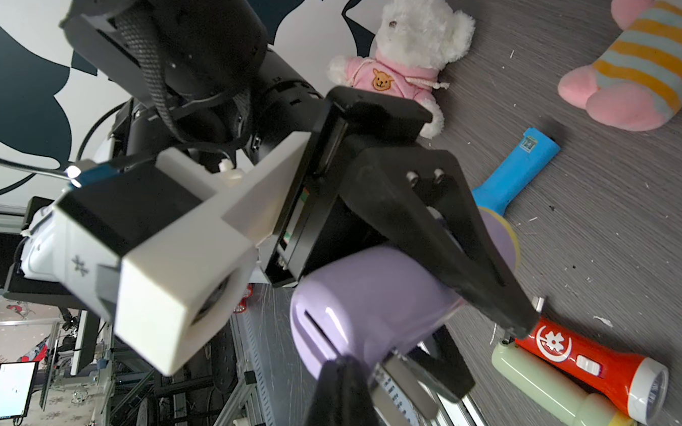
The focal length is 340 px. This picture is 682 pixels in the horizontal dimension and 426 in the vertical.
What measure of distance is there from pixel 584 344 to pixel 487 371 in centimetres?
13.1

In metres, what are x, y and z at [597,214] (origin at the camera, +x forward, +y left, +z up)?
(0.342, -0.264, 0.000)

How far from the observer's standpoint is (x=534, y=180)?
0.39m

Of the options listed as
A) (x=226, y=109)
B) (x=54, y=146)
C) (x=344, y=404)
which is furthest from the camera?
(x=54, y=146)

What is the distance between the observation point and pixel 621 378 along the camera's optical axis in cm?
28.6

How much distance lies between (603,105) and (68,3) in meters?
0.66

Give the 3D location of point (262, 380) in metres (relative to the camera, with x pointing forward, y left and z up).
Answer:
(0.840, 0.184, -0.364)

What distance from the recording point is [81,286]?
9.3 cm

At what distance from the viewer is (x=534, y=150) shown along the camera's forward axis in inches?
14.47

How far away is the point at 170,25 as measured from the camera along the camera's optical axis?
13.1cm

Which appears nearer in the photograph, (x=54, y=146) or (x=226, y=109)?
(x=226, y=109)

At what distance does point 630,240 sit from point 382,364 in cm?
34.1

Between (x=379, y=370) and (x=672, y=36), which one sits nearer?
(x=379, y=370)

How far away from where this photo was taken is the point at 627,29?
296mm

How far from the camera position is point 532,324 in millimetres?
122

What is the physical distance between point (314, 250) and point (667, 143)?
1.176 feet

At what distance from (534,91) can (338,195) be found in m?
0.38

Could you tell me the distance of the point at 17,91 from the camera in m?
0.51

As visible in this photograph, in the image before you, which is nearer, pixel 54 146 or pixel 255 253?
pixel 255 253

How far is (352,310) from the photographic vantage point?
0.11 meters

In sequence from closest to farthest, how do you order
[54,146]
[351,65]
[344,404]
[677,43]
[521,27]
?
[344,404] < [677,43] < [521,27] < [351,65] < [54,146]

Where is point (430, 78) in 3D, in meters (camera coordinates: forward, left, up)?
(0.488, -0.133, 0.188)

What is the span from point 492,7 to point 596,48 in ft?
0.54
